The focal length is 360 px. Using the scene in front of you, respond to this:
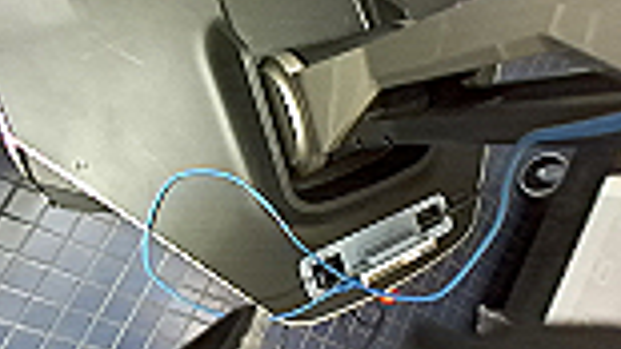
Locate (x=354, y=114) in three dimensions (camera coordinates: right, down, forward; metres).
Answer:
(0.033, -0.045, 0.271)

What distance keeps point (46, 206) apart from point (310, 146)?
1.699 ft

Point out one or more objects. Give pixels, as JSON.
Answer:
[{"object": "thin blue cable", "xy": [154, 210]}]

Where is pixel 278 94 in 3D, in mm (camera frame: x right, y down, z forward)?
(-31, -76, 341)

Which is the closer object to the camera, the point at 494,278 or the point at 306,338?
the point at 306,338

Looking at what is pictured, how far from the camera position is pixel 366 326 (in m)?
0.881

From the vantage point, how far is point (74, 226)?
0.609m

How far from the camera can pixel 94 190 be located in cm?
33.1

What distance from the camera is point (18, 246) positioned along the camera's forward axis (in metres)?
0.578

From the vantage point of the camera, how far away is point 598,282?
2.430ft

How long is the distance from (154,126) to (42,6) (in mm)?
141

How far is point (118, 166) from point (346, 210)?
0.250m

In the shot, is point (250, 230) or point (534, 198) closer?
point (250, 230)

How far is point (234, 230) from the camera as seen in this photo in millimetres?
381

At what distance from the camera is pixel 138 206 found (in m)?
0.345

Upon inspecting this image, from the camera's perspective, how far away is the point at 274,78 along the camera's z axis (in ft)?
1.101

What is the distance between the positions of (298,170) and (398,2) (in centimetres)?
27.3

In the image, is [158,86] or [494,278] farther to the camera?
[494,278]
